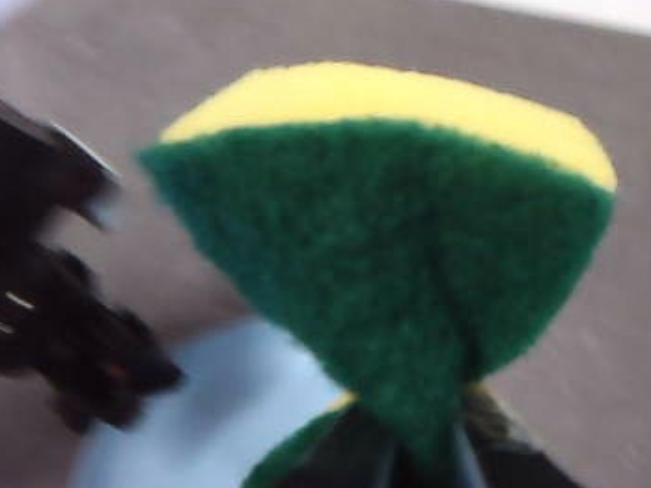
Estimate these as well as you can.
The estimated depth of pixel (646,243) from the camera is 0.57 metres.
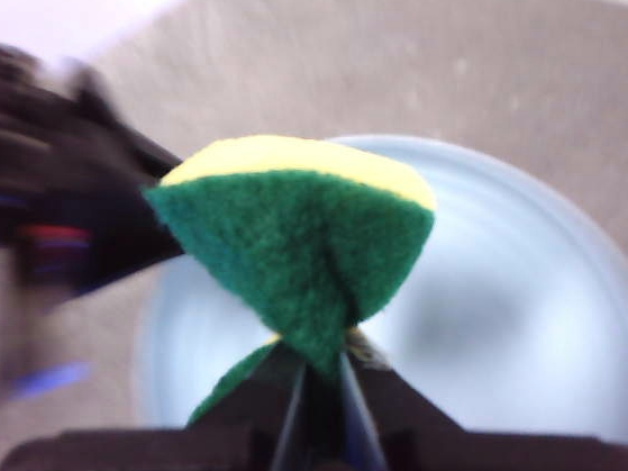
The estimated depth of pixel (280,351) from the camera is 0.11 metres.
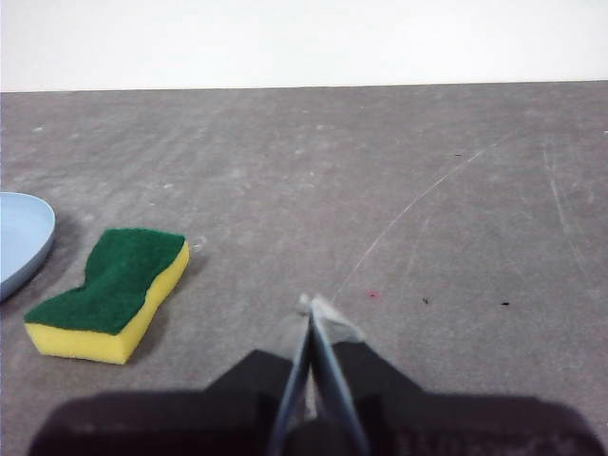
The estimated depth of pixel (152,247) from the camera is 0.31 metres.
